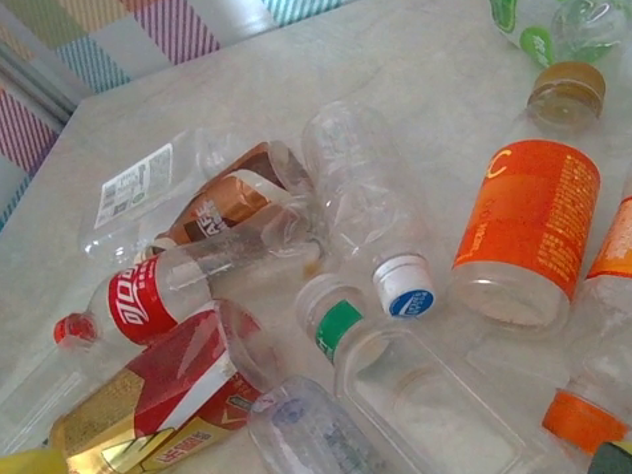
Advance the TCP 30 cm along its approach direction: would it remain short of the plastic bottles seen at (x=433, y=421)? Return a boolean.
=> False
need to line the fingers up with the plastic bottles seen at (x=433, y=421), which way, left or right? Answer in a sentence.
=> Relative to my fingers, the plastic bottles seen at (x=433, y=421) are on my right.
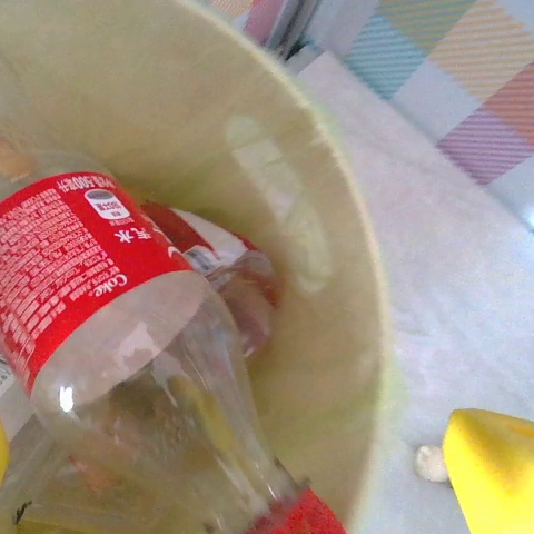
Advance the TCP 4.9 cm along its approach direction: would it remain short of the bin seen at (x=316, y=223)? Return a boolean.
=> True
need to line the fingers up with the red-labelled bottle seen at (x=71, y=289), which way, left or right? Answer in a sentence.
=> Relative to my fingers, the red-labelled bottle seen at (x=71, y=289) is on my left.
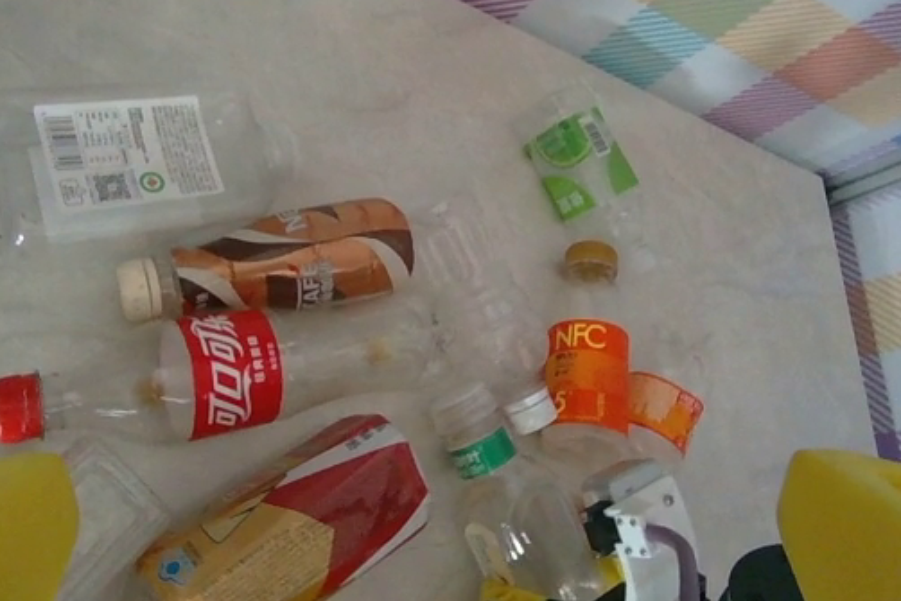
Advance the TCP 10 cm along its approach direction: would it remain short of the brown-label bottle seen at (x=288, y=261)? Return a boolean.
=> True
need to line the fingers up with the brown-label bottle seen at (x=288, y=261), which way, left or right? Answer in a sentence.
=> Relative to my fingers, the brown-label bottle seen at (x=288, y=261) is on my left.
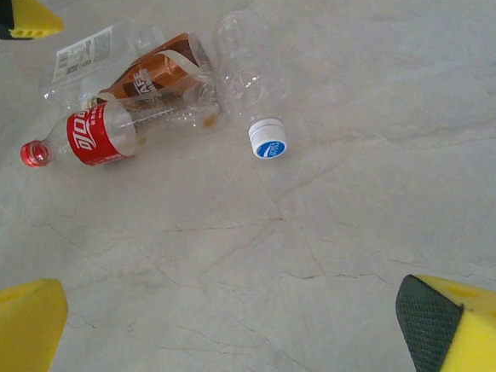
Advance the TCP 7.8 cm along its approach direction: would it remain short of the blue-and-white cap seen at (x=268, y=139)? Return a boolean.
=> True
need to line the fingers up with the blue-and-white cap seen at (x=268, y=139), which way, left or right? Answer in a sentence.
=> Relative to my fingers, the blue-and-white cap seen at (x=268, y=139) is on my right.
